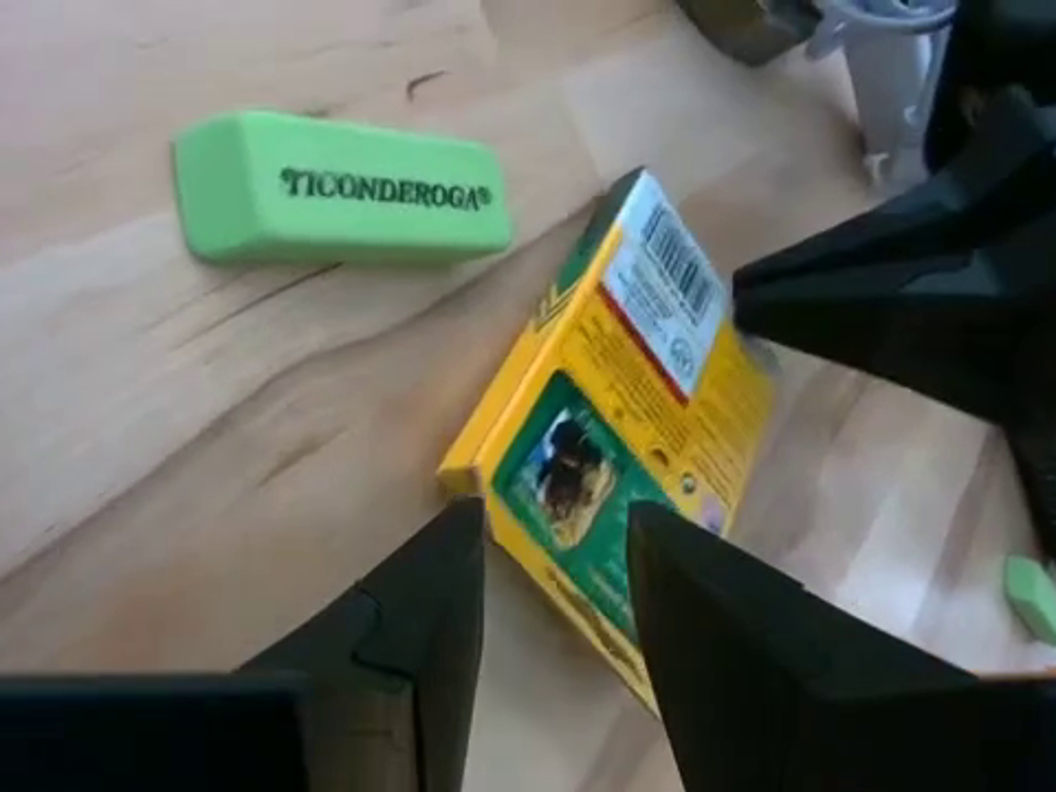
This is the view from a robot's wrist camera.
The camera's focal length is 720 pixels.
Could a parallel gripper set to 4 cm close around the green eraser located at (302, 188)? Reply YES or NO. YES
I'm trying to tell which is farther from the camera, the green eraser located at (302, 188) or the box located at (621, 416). box
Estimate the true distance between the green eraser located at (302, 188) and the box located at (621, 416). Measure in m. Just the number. 0.079
